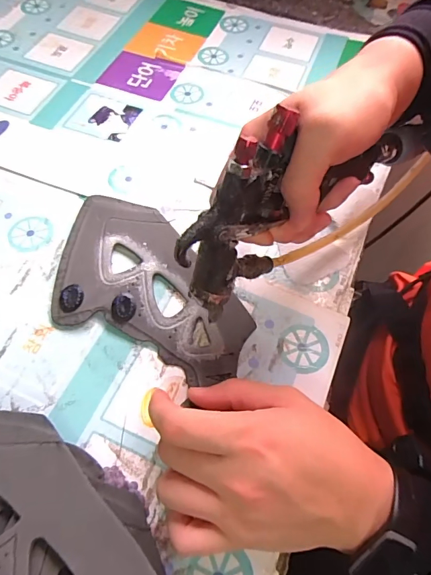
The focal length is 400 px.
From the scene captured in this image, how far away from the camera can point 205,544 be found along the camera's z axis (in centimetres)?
22.5

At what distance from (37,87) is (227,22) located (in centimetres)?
27.7

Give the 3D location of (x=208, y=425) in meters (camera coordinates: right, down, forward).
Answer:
(-0.004, 0.077, 0.222)

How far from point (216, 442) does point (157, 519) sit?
0.08 m

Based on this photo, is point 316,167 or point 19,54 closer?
point 316,167

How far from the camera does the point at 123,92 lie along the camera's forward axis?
1.537 feet

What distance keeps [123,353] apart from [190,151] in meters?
0.23

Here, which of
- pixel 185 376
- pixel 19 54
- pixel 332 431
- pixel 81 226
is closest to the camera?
pixel 332 431

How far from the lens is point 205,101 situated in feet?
1.53

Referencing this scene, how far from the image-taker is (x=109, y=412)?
28.8 centimetres

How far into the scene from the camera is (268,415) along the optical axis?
23.4cm

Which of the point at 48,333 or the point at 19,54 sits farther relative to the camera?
the point at 19,54

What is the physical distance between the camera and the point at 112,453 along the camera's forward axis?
274 mm

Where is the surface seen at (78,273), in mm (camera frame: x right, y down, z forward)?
(-115, -12, 333)

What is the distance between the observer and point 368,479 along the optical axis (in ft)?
0.77

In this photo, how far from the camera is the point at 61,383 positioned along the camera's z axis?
296 mm

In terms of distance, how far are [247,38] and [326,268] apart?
1.222ft

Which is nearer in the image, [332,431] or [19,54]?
[332,431]

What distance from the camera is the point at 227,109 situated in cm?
46.2

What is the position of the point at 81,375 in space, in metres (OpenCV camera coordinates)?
(-0.101, 0.067, 0.300)

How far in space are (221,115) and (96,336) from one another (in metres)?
0.29

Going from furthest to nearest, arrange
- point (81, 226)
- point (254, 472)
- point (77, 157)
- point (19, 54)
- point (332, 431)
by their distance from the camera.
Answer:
1. point (19, 54)
2. point (77, 157)
3. point (81, 226)
4. point (332, 431)
5. point (254, 472)

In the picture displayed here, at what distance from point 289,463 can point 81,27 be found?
590 mm
